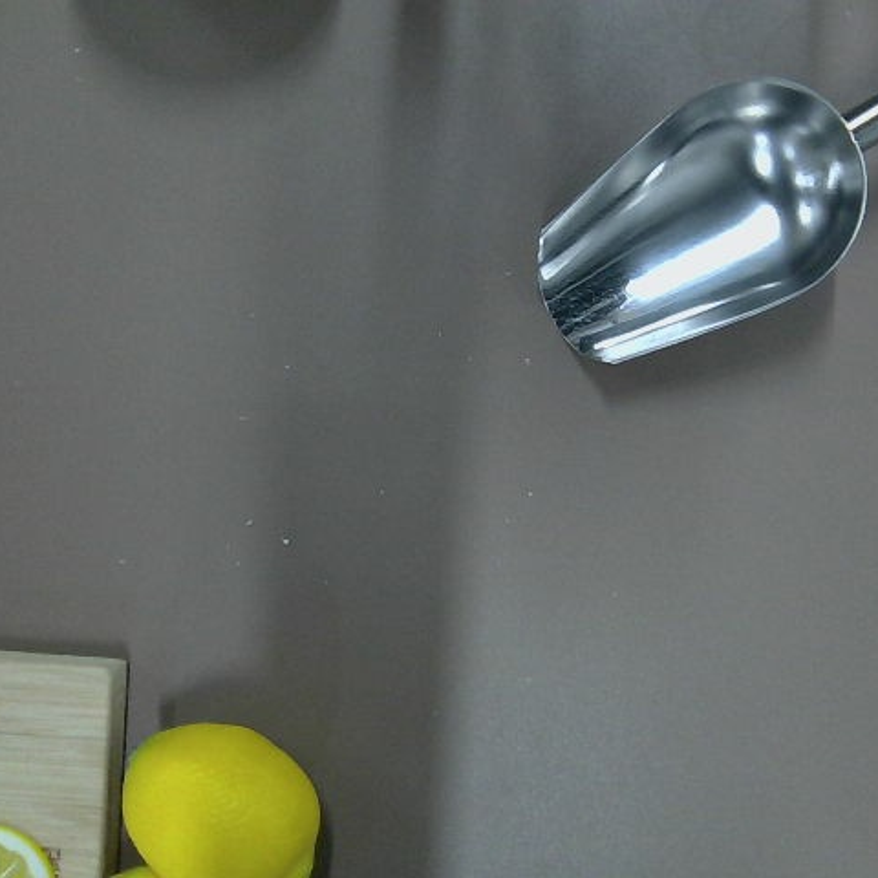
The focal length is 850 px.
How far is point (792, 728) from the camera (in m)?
0.398
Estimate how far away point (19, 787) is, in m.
0.388
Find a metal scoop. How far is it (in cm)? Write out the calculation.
Pixel: (732, 209)
Edge pixels: (762, 80), (846, 247)
Size in the image = sqrt((846 - 762)^2 + (247 - 80)^2) = 187 px
Actual size ≈ 8.2 cm
Distance = focal length * actual size / size in the image = 850 * 8.2 / 187 = 37.3 cm
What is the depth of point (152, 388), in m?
0.411
